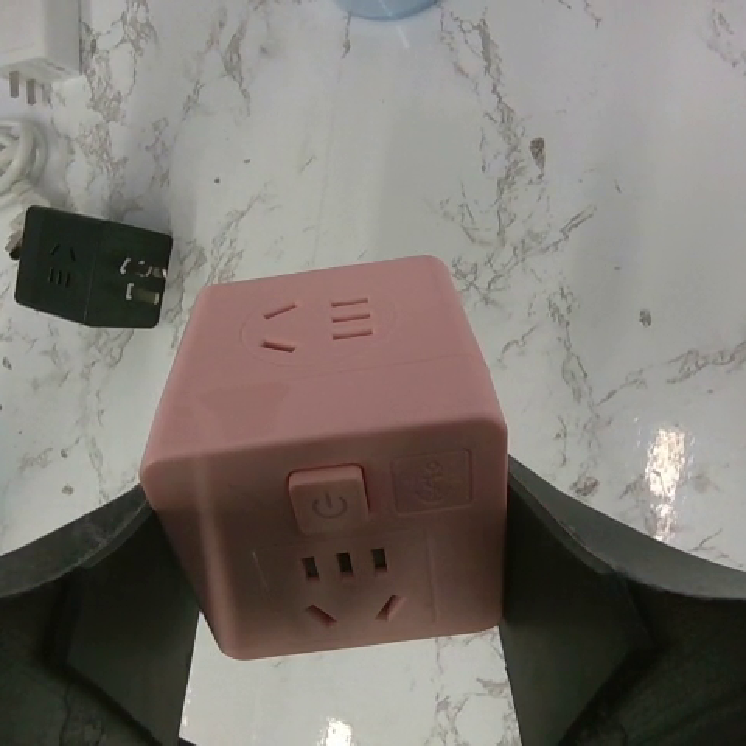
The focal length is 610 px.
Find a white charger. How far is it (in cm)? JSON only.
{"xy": [38, 31], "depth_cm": 37.2}
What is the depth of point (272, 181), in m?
0.349
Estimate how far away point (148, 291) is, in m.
0.368
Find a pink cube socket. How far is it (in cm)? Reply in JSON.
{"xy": [324, 470], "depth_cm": 9.6}
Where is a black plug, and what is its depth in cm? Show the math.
Pixel: (89, 271)
Endpoints: (80, 322), (101, 222)
Apparent size = sqrt((101 - 80)**2 + (322 - 222)**2) = 102 px
Real size ~ 5.6 cm
Distance from the camera = focal length * real size / apparent size = 610 * 5.6 / 102 = 33.5 cm
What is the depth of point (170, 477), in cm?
9.6
